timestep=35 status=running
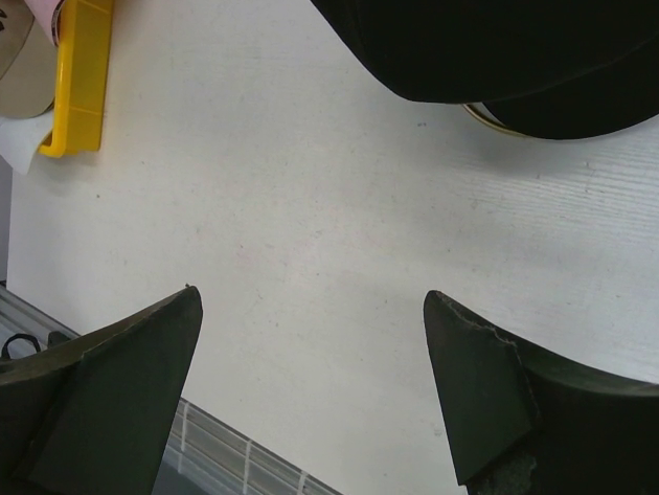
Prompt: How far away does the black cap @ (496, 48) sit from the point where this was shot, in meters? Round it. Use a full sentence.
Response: The black cap @ (496, 48) sits 0.13 meters from the camera.

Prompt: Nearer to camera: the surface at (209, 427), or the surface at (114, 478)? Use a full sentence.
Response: Between the surface at (209, 427) and the surface at (114, 478), the one that comes first in depth is the surface at (114, 478).

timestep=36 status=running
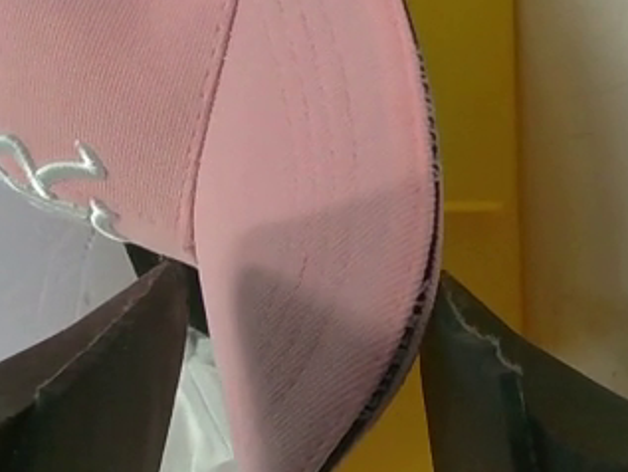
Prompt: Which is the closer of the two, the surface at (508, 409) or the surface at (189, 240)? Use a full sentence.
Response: Measured from the camera, the closer of the surface at (508, 409) and the surface at (189, 240) is the surface at (508, 409).

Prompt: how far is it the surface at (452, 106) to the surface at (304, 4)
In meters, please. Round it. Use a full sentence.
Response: The direct distance between the surface at (452, 106) and the surface at (304, 4) works out to 0.05 meters.

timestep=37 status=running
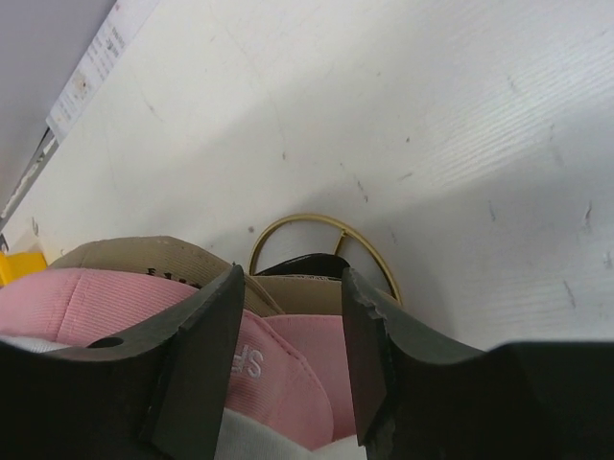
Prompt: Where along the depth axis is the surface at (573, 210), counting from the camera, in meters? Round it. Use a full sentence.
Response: The camera's distance to the surface at (573, 210) comes out to 0.19 meters.

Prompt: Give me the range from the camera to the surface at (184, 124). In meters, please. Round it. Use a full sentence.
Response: The surface at (184, 124) is at a depth of 0.34 meters.

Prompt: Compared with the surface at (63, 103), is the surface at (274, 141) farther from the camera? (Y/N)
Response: N

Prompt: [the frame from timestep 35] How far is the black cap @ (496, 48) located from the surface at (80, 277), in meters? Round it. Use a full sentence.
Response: distance from the black cap @ (496, 48) to the surface at (80, 277) is roughly 0.63 meters

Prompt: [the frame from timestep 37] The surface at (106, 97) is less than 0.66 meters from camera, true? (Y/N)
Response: Y

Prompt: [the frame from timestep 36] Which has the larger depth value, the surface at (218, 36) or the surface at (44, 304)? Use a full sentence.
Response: Of the surface at (218, 36) and the surface at (44, 304), the camera is farther from the surface at (44, 304).

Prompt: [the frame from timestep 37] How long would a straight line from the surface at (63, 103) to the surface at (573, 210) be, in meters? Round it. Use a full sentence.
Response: The vector from the surface at (63, 103) to the surface at (573, 210) has a length of 0.56 meters.

